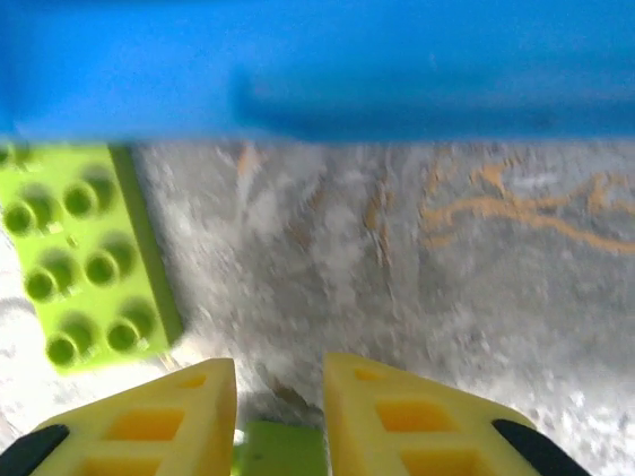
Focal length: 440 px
What left/right and up/down correction puts the small lime lego @ column 276, row 452 dead ahead of the jaws in cm? No need to be exact. Return JSON. Positive means right and down.

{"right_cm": 0, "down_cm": 2}

Depth of the small lime lego @ column 276, row 452 from the viewer in cm? No need to be exact. Return JSON.

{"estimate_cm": 10}

